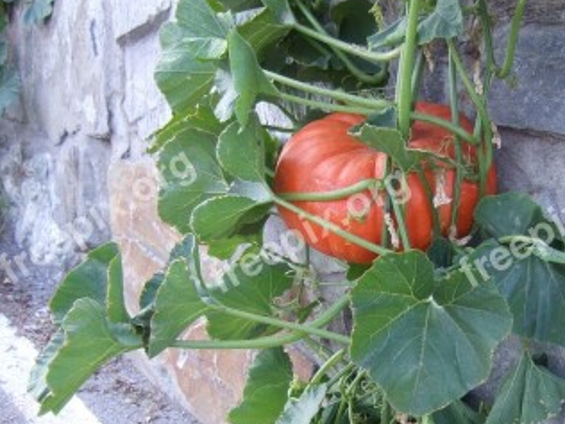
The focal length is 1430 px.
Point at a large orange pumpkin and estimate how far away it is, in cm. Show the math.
Pixel: (362, 163)
Endpoints: (274, 185), (496, 185)
Apparent size = 496 − 274 = 222 px
Real size ≈ 29.3 cm
Depth = focal length × real size ÷ apparent size = 1430 × 29.3 ÷ 222 = 188.7 cm
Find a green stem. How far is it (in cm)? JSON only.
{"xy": [412, 42], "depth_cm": 174.8}
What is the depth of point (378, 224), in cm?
187.7
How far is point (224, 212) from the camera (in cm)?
190.1
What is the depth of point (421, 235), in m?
1.87
